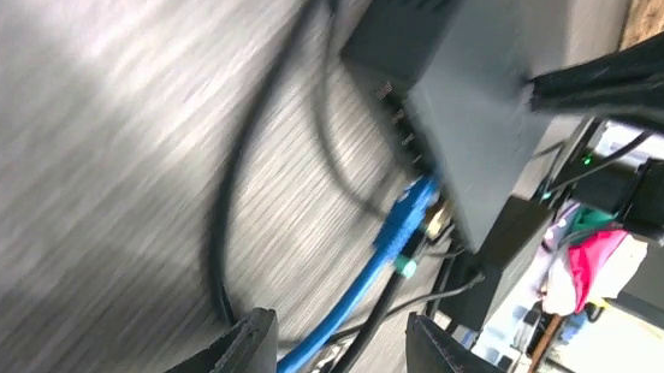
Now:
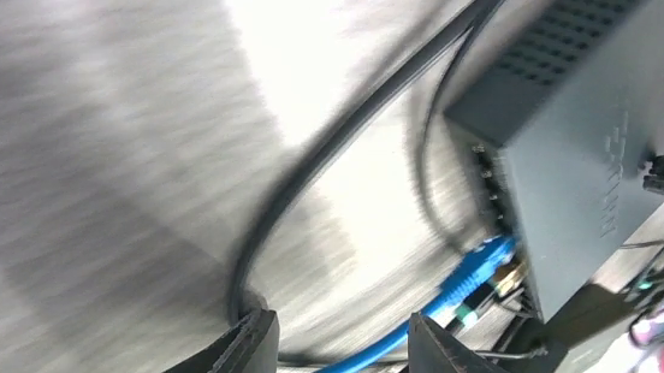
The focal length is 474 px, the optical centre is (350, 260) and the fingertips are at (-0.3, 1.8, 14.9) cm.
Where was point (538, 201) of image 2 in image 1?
[454, 134]
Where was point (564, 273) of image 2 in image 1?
[486, 199]
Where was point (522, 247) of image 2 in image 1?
[446, 183]
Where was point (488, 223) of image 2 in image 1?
[406, 167]
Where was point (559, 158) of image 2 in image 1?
[466, 85]
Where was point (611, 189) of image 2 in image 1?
[515, 109]
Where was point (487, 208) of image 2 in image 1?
[403, 152]
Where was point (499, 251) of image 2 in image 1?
[425, 193]
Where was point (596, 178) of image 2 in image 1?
[500, 100]
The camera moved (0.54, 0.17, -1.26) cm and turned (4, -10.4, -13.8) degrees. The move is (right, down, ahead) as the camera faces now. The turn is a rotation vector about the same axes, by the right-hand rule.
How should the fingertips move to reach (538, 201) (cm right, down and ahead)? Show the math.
Match in image 1: (454, 134)
Lens distortion: small
Corrected for the turn = (454, 134) rotated by (-4, 10.4, 13.8) degrees = (571, 202)
Shift in x = 571 - 538 = 33 px
Pixels from centre = 571 - 350 = 221 px
Depth = (focal length * move right - pixels from centre * move ahead) / shift = (474 * 0.54 - 221 * (-1.26)) / 33 = (255.96 - (-278.46)) / 33 = 534.42 / 33 = 16.2 cm
Right of the camera = (x - centre x) * depth / focal length = (538 - 350) * 16.2 / 474 = 6.4 cm
Down from the camera = (y - centre y) * depth / focal length = (201 - 260) * 16.2 / 474 = -2.0 cm
From the fingertips = (right, down, depth) - fingertips = (6.4, -2.0, 16.2) - (-0.3, 1.8, 14.9) = (6.7, -3.8, 1.3) cm
Would the fingertips close on that exact spot? no
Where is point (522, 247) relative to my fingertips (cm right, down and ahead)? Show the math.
Match in image 1: (446, 183)
Lens distortion: small
Corrected for the turn = (446, 183) rotated by (-4, 10.4, 13.8) degrees = (551, 250)
Shift in x = 551 - 522 = 29 px
Pixels from centre = 551 - 350 = 201 px
Depth = (focal length * move right - pixels from centre * move ahead) / shift = (474 * 0.54 - 201 * (-1.26)) / 29 = (255.96 - (-253.26)) / 29 = 509.22 / 29 = 17.6 cm
Right of the camera = (x - centre x) * depth / focal length = (522 - 350) * 17.6 / 474 = 6.4 cm
Down from the camera = (y - centre y) * depth / focal length = (247 - 260) * 17.6 / 474 = -0.5 cm
From the fingertips = (right, down, depth) - fingertips = (6.4, -0.5, 17.6) - (-0.3, 1.8, 14.9) = (6.7, -2.3, 2.7) cm
Would the fingertips close on that exact spot? no
